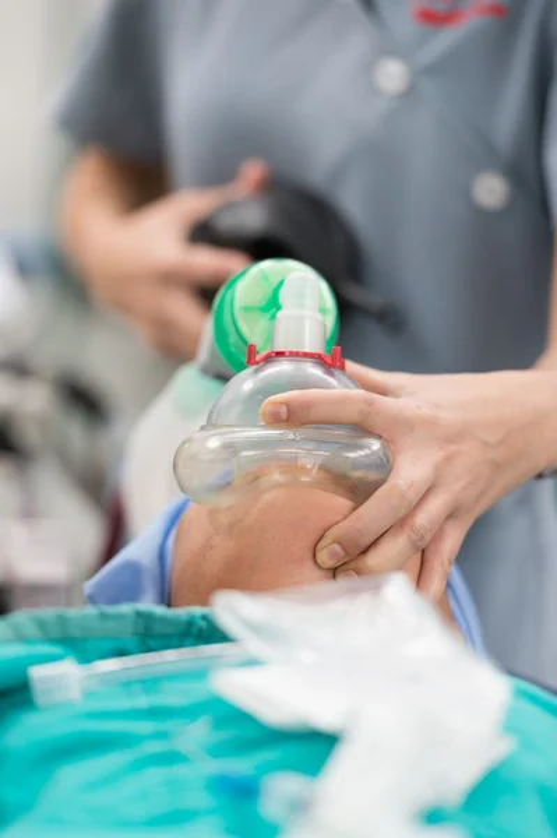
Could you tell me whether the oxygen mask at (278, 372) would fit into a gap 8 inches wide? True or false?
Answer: true
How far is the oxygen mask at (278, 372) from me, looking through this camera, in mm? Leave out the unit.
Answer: 759
